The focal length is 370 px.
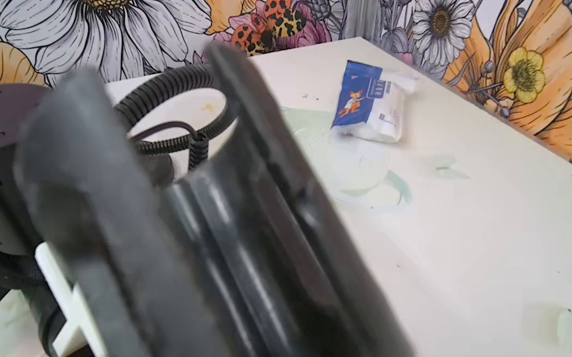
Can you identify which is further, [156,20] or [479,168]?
[156,20]

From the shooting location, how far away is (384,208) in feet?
1.216

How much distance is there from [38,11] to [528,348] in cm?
70.7

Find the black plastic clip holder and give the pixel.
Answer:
(242, 279)

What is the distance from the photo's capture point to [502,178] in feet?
1.330

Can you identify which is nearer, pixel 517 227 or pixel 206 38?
pixel 517 227

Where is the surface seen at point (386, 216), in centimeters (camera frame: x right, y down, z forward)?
(9.7, 3.7, 36.1)

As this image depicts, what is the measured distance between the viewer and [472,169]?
16.51 inches

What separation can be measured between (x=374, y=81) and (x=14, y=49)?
540mm

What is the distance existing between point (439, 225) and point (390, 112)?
0.156m

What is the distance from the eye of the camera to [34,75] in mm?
593

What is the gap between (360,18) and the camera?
30.52 inches

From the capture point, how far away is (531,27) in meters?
0.482

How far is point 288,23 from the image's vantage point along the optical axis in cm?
72.5

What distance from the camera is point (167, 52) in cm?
66.0

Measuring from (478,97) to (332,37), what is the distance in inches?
12.57

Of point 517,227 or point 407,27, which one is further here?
point 407,27

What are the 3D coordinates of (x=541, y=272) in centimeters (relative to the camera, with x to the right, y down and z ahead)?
(21.2, 7.4, 30.8)
